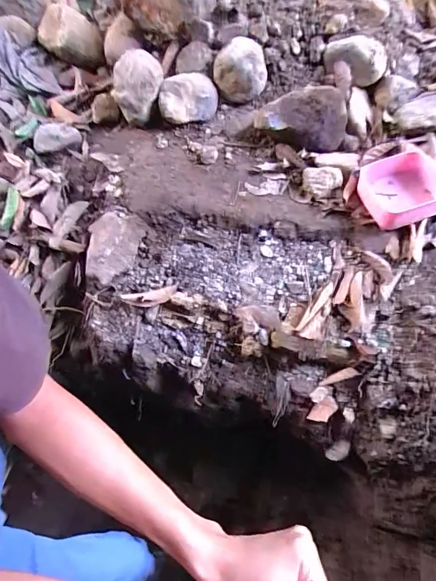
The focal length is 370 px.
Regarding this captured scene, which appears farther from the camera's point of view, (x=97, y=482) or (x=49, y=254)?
(x=49, y=254)

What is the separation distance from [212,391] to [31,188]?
1.806 feet

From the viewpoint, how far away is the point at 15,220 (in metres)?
0.767

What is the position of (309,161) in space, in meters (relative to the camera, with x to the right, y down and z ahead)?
(0.175, -0.246, 0.715)

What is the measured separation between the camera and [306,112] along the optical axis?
28.38 inches

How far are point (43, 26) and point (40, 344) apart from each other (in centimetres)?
81.7

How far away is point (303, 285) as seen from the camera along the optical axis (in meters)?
0.649

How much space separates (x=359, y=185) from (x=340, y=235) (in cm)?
9.8

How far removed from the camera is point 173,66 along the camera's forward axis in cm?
85.3

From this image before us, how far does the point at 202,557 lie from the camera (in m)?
0.330

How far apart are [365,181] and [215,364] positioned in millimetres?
424

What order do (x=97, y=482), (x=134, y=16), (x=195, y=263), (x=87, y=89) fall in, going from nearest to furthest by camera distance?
(x=97, y=482) → (x=195, y=263) → (x=134, y=16) → (x=87, y=89)

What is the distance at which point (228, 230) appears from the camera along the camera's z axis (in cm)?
68.5

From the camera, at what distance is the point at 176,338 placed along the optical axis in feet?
2.258

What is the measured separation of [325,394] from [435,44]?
2.497 feet

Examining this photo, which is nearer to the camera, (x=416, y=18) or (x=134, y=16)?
(x=134, y=16)

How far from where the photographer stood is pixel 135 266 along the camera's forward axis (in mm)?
685

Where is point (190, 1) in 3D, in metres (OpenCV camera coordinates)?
(-0.057, -0.603, 0.783)

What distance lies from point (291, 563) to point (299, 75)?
32.72 inches

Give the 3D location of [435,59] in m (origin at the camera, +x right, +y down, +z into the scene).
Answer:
(0.455, -0.485, 0.785)

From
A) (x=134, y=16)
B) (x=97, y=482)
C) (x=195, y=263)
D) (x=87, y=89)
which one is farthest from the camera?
(x=87, y=89)

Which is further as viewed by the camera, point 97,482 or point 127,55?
point 127,55

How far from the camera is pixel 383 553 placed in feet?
2.648
